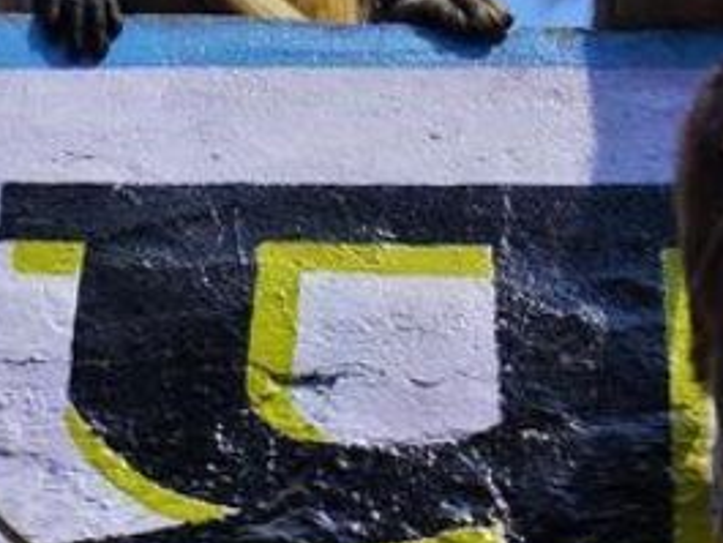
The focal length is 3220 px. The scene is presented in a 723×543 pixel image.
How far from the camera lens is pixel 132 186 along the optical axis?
17.6 feet

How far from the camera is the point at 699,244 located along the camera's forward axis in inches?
185

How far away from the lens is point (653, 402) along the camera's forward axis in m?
5.10

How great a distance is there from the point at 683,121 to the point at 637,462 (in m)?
0.57

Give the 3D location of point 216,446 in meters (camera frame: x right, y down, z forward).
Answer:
(-0.22, 0.27, 5.05)

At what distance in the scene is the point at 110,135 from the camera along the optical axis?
5460 mm

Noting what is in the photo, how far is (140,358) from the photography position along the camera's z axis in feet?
16.9

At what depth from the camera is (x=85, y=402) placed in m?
5.09

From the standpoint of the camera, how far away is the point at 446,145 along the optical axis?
17.8 feet

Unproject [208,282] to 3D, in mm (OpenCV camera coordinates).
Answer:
(-247, 17, 5247)

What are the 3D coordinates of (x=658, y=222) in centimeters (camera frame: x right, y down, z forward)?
(49, -8, 532)

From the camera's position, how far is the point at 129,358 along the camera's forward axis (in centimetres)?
515

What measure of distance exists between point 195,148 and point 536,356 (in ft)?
2.35

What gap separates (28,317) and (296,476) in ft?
1.75

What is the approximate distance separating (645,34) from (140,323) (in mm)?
1100

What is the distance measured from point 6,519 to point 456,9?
1.41 m

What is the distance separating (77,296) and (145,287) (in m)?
0.11

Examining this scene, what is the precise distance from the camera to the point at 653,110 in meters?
5.50
